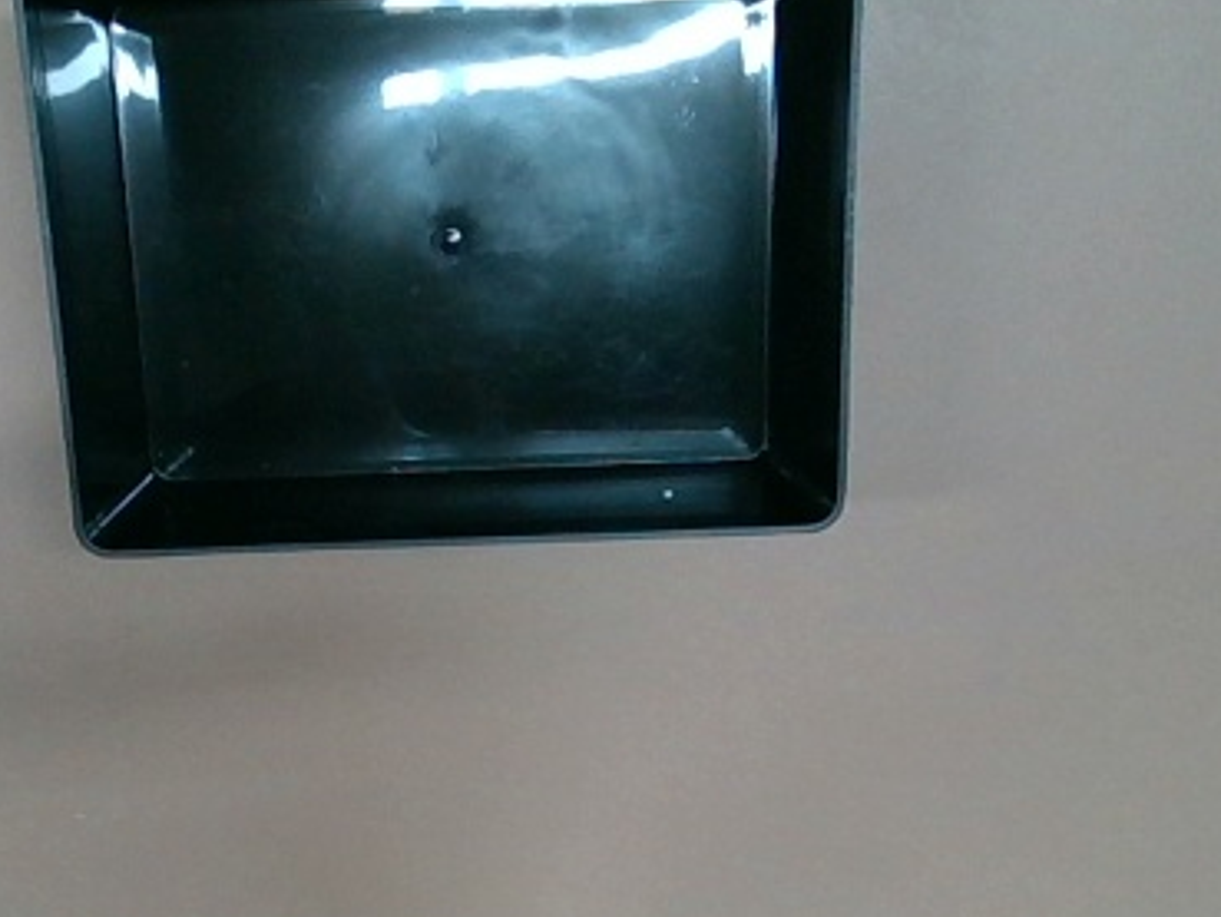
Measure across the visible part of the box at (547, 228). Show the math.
Physical size ≈ 32.6 cm
Endpoints: (47, 248), (851, 216)
Size in pixels = √((851 - 47)² + (248 - 216)²) = 805 px
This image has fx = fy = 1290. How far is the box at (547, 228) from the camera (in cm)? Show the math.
Depth = focal length × physical size / size in pixels = 1290 × 32.6 / 805 = 52.2 cm
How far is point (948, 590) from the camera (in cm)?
63.7
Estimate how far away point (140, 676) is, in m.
0.658
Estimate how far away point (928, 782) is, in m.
0.666
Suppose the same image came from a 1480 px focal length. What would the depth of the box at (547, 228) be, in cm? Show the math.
Depth = focal length × physical size / size in pixels = 1480 × 32.6 / 805 = 59.9 cm
